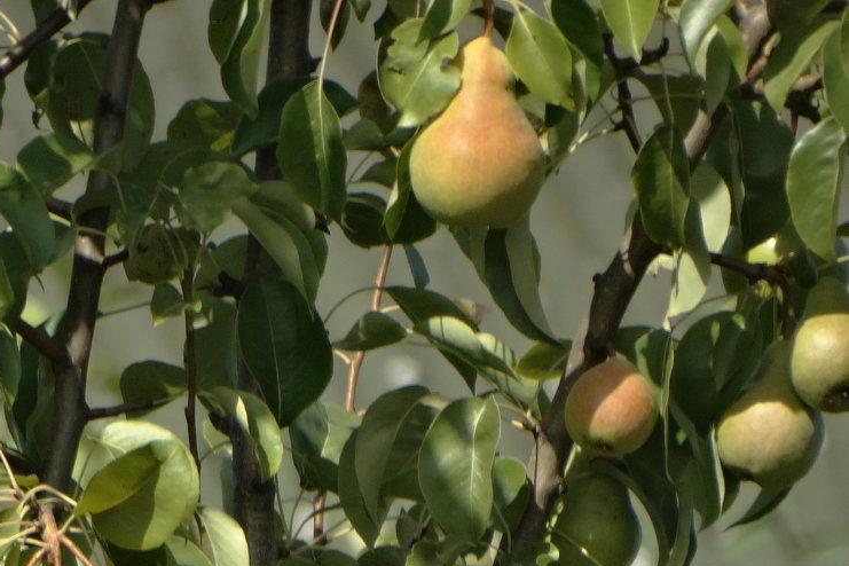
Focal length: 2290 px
Q1. How far is the spot at pixel (652, 86) away from the pear near (478, 148)?
A1. 0.138 m

Q2. i need the depth for the pear near (478, 148)
A2. 1.098 m

Q3. camera to the spot at pixel (435, 144) distance pls
A3. 1.114 m

Q4. In the actual world, the spot at pixel (591, 405) is how far from the spot at pixel (435, 144)?
A4. 0.150 m

Q5. So how far away from us is the spot at pixel (652, 86) in this picture?
A5. 1.183 m

Q6. How far does the camera sit from the spot at pixel (722, 461)?
A6. 1.188 m

Q7. For this image, determine the depth of the spot at pixel (591, 405).
A7. 1.135 m

